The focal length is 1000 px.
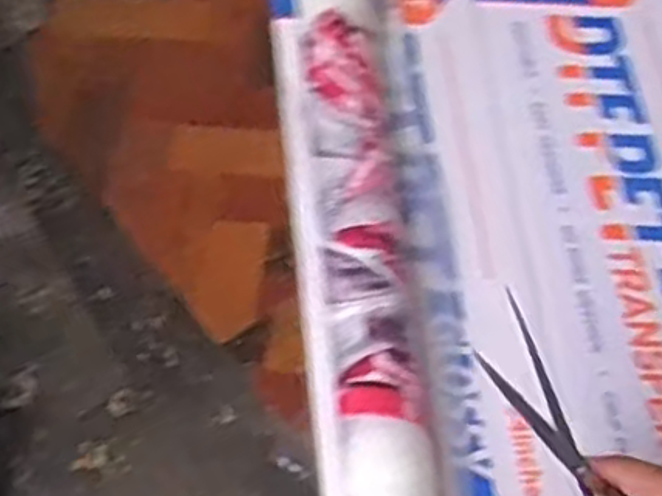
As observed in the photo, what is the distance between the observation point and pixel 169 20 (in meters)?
1.435

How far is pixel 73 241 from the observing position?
48.98 inches

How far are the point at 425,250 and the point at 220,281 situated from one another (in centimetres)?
58.3

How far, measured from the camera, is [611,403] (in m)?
0.590

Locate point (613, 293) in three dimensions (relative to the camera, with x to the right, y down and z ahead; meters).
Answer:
(0.181, 0.030, 0.635)

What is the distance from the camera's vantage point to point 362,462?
21.07 inches

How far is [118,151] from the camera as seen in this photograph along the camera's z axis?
52.37 inches

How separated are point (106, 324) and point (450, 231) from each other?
2.076 ft

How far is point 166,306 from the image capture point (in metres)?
1.206

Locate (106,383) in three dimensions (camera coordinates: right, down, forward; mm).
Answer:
(-255, 158, 1147)

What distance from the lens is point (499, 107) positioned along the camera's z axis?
0.720 m

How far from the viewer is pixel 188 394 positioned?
114.2cm

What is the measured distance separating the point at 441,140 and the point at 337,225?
0.131 meters

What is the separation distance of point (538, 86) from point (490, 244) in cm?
13.9

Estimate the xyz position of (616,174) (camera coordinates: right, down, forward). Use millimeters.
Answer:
(196, -48, 688)

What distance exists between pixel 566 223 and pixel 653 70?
149 millimetres

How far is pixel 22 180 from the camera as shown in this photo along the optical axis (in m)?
1.361
